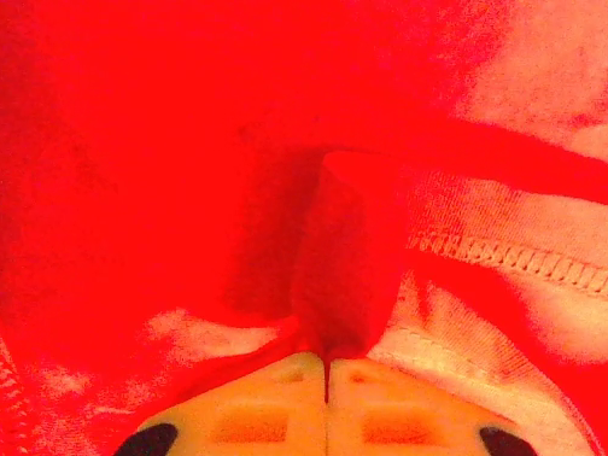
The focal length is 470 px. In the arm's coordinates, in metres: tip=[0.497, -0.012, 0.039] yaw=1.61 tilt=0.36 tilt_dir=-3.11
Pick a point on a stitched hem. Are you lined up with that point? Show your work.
Stitched hem: pixel (538, 266)
Where the gripper would land: (327, 337)
Gap right in the picture ≈ 0.044 m
Gap up in the picture ≈ 0.021 m
Picture right, in the arm's axes = (cos(yaw), sin(yaw)) = (cos(1.61), sin(1.61)) = (-0.039, 0.999)
Picture up, in the arm's axes = (-sin(yaw), cos(yaw)) = (-0.999, -0.039)
Move = gap right * picture right + gap up * picture up = 0.044 * (-0.039, 0.999) + 0.021 * (-0.999, -0.039) = (-0.023, 0.043) m
Target = tip + move = (0.497, -0.012) + (-0.023, 0.043) = (0.474, 0.031) m
Length of the move = sqrt((-0.023)^2 + 0.043^2) = 0.049 m
Lined up (within 0.02 m)? 0.049 >= 0.02, so no
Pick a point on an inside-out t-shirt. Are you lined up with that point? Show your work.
Inside-out t-shirt: pixel (345, 266)
Where the gripper would land: (327, 337)
Gap right in the picture ≈ 0.004 m
Gap up in the picture ≈ 0.022 m
Picture right, in the arm's axes = (cos(yaw), sin(yaw)) = (cos(1.61), sin(1.61)) = (-0.039, 0.999)
Picture up, in the arm's axes = (-sin(yaw), cos(yaw)) = (-0.999, -0.039)
Move = gap right * picture right + gap up * picture up = 0.004 * (-0.039, 0.999) + 0.022 * (-0.999, -0.039) = (-0.022, 0.003) m
Target = tip + move = (0.497, -0.012) + (-0.022, 0.003) = (0.475, -0.009) m
Length of the move = sqrt((-0.022)^2 + 0.003^2) = 0.022 m
Lined up (within 0.02 m)? 0.022 >= 0.02, so no
